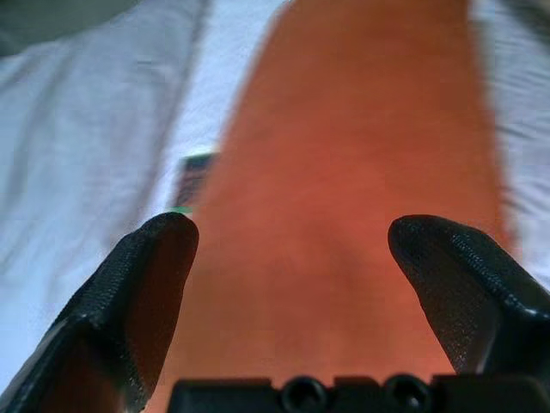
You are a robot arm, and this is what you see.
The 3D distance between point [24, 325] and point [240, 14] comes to 64.4 cm.
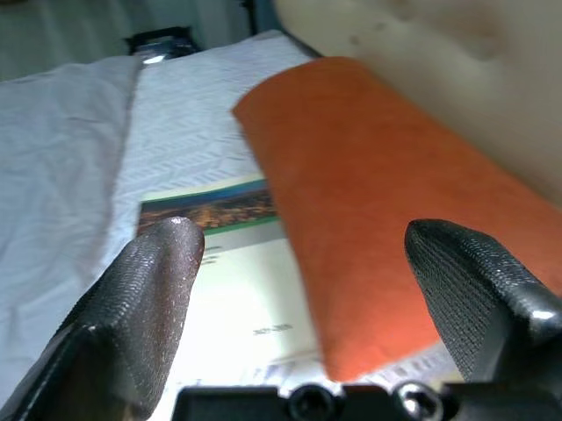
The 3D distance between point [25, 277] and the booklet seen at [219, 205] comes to 24.0 cm.
